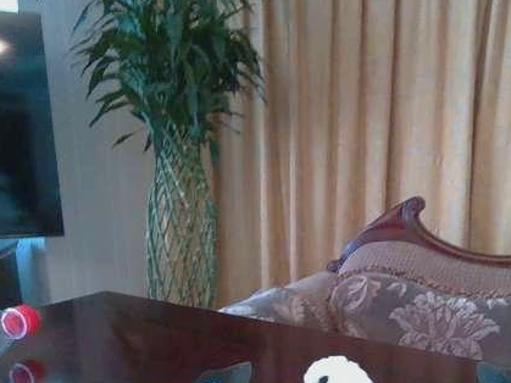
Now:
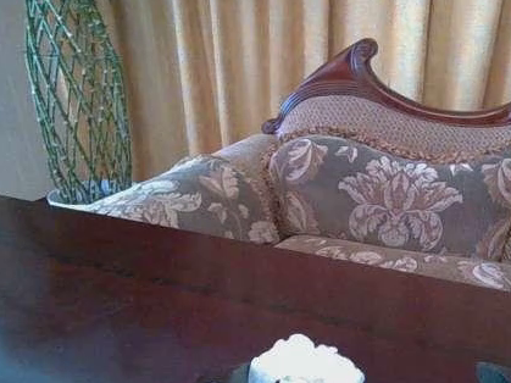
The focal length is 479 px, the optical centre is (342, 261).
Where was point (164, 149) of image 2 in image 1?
[241, 284]
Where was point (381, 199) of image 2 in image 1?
[426, 328]
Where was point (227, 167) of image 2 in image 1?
[296, 297]
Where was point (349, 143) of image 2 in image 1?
[399, 280]
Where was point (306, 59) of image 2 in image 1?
[367, 212]
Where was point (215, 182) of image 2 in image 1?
[285, 308]
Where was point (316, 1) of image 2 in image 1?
[376, 168]
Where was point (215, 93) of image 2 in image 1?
[288, 239]
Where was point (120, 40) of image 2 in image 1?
[216, 197]
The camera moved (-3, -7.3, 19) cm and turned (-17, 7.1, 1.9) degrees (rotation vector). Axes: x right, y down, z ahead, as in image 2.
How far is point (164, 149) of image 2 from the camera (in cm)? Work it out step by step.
Same point in image 1: (241, 284)
Lens distortion: small
With the camera's turn undone = (241, 284) rotated by (17, -7.1, -1.9) degrees = (171, 142)
Disparity in x = 171 - 164 = 7 px, too small to triangulate
Estimated depth: about 245.1 cm
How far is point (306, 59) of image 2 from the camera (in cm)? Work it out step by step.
Same point in image 1: (367, 212)
Lens distortion: small
With the camera's turn undone = (367, 212) rotated by (17, -7.1, -1.9) degrees = (302, 59)
Disparity in x = 302 - 306 = -4 px, too small to triangulate
Estimated depth: about 201.8 cm
